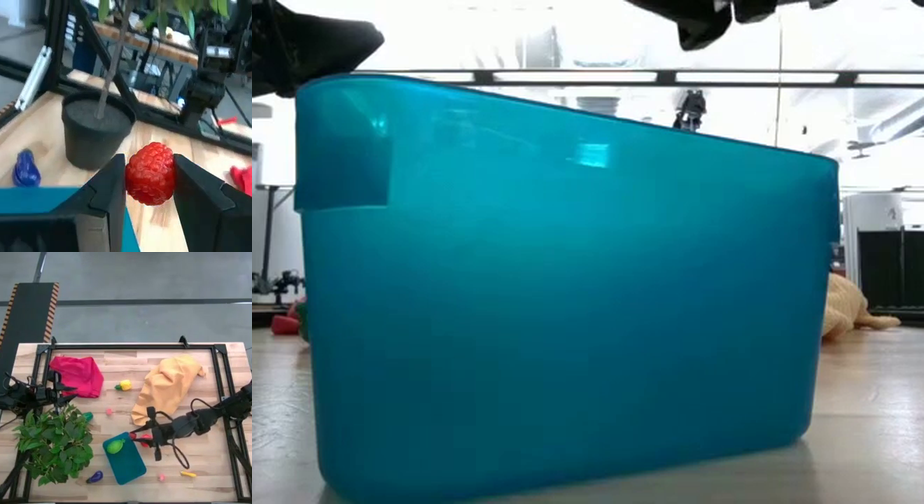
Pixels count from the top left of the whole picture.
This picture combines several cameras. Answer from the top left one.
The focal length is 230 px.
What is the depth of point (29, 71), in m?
0.57
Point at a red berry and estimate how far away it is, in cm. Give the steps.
Location: (150, 173)
Edge pixels: (150, 143), (150, 205)
Size in pixels = 205 - 143 = 62 px
Physical size ≈ 2.7 cm
Distance = focal length × physical size / size in pixels = 230 × 2.7 / 62 = 10.0 cm
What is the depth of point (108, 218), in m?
0.06
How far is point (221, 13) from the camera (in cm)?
25.8
